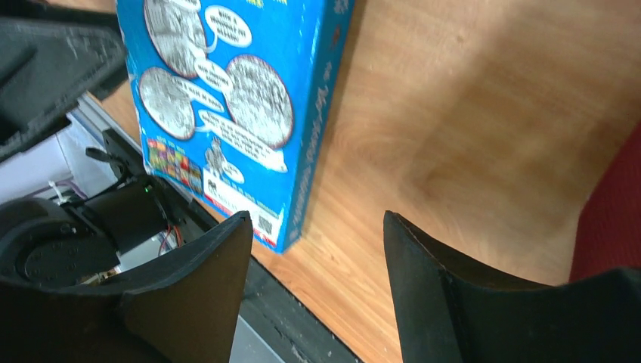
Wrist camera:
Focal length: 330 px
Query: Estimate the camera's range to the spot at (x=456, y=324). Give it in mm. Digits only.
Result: 69
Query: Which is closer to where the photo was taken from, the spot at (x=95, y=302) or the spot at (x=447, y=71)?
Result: spot at (x=95, y=302)
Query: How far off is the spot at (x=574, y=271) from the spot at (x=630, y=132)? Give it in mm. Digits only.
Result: 45
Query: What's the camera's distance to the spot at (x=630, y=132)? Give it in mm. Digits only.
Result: 96
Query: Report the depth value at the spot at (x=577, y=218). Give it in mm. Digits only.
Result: 115
